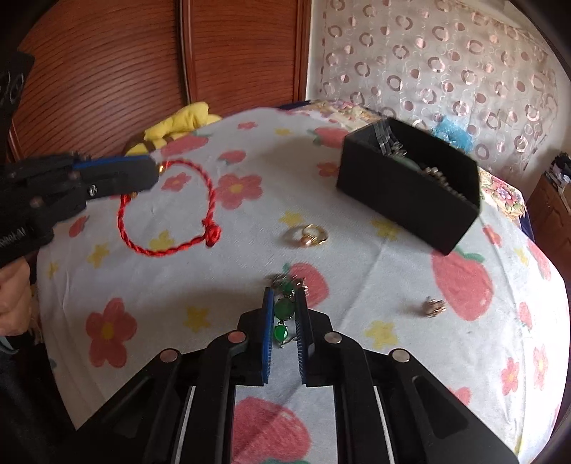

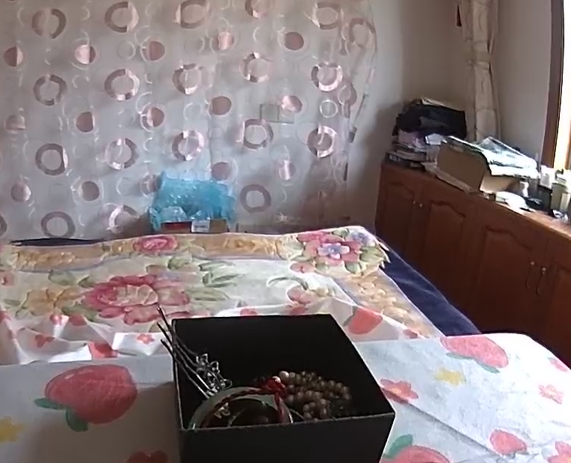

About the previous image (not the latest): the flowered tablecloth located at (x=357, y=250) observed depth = 0.163 m
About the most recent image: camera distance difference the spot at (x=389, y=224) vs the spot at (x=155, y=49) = 0.456 m
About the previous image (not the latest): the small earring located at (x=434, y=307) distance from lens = 0.125 m
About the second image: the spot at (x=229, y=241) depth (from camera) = 1.493 m
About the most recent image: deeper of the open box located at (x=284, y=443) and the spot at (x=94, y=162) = the spot at (x=94, y=162)
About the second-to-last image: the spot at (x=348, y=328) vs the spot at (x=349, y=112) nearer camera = the spot at (x=348, y=328)
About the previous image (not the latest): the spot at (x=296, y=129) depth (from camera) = 0.306 m
